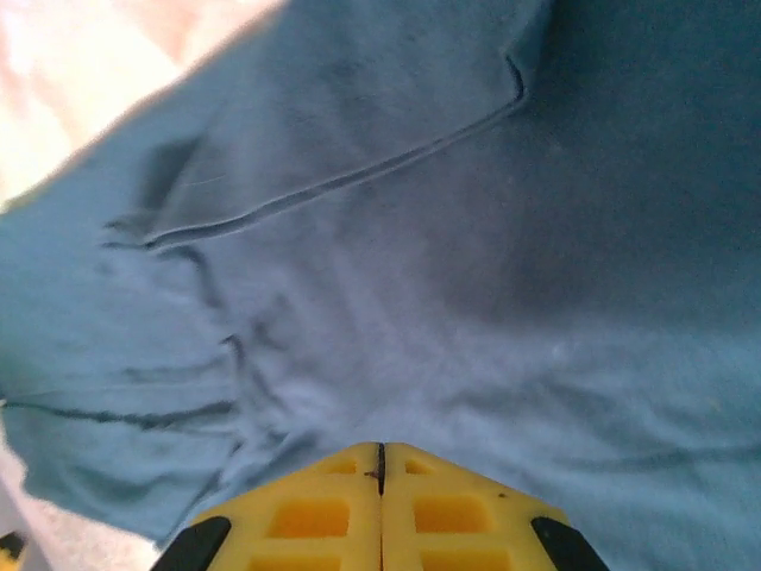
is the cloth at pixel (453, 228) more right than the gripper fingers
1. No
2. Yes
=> 2
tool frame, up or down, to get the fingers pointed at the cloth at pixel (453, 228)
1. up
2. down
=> 1
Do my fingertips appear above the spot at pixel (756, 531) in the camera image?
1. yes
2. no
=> 1
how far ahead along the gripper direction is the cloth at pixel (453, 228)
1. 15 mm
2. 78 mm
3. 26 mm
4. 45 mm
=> 4
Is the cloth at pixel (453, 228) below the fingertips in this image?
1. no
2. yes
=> 1
